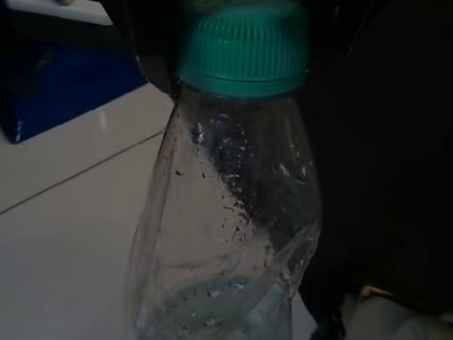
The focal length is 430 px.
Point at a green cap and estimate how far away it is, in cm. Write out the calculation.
Location: (244, 40)
Edges: (182, 38), (308, 51)
Apparent span = sqrt((308 - 182)^2 + (51 - 38)^2) = 127 px
True span: about 2.6 cm
Depth = focal length * true span / apparent span = 430 * 2.6 / 127 = 8.8 cm
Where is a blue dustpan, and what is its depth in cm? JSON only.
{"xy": [46, 63], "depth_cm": 77.6}
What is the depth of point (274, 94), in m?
0.087
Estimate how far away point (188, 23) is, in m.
0.085
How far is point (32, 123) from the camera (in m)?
0.712
